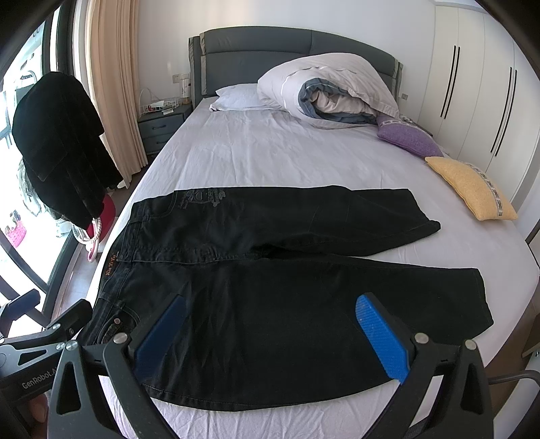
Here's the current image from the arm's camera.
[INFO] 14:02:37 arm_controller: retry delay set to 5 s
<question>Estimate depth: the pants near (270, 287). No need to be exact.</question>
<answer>294 millimetres.</answer>
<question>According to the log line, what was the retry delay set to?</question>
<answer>5 s</answer>
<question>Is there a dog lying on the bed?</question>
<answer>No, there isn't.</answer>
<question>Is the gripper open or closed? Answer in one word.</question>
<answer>Open</answer>
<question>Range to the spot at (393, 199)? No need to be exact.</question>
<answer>495 millimetres.</answer>
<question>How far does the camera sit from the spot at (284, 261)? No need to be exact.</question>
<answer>324 millimetres.</answer>
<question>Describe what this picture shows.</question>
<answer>A robot's grippers with blue pads reach toward a pair of black pants laid out on a bed with a white sheet, in a bedroom with a grey headboard and white wardrobes.</answer>
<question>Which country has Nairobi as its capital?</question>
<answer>Kenya</answer>
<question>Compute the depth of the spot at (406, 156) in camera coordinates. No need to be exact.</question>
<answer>803 millimetres.</answer>
